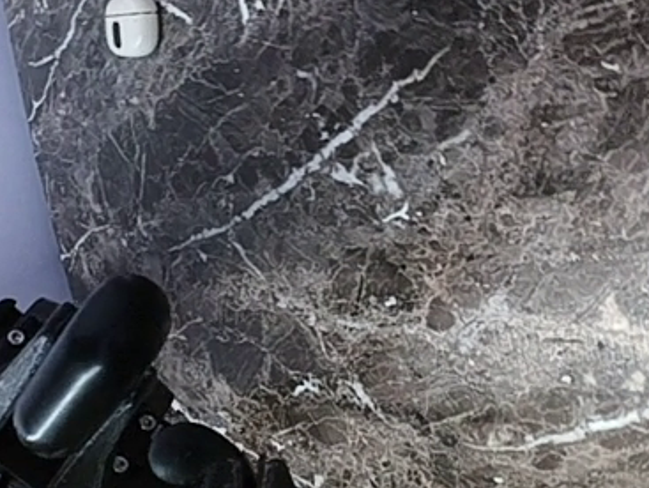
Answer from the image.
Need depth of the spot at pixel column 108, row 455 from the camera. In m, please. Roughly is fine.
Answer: Its depth is about 0.19 metres.
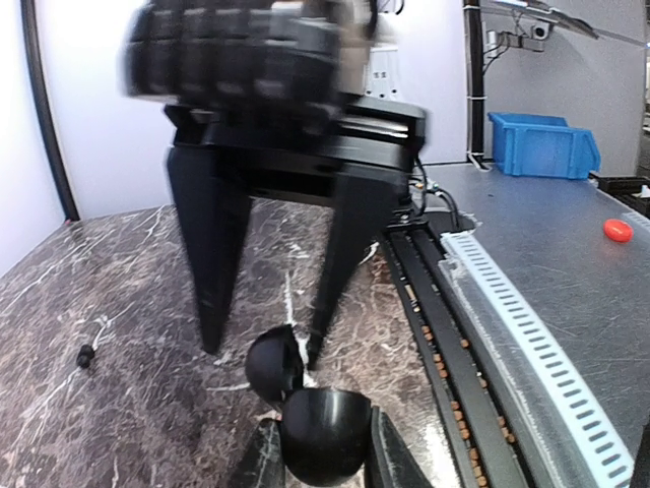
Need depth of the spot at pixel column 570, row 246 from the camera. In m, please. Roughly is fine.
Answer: Its depth is about 0.38 metres.
